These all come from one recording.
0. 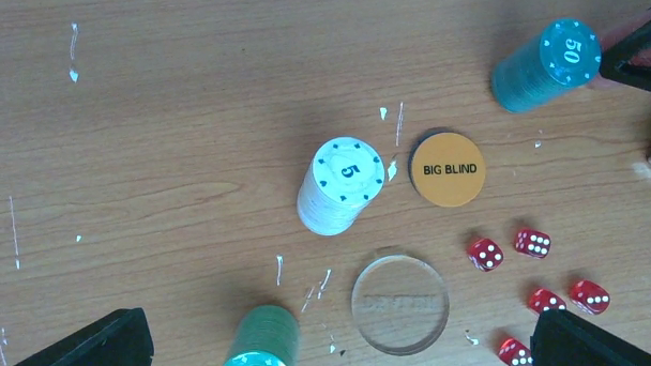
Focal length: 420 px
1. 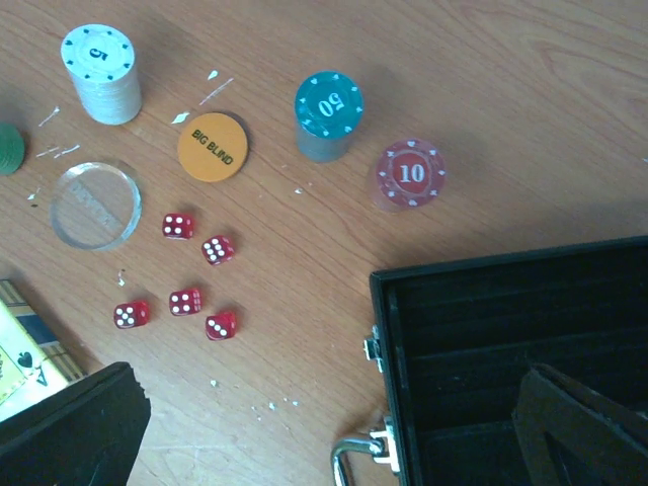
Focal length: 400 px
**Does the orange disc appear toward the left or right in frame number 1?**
Left.

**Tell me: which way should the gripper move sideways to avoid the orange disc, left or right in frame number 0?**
Left.

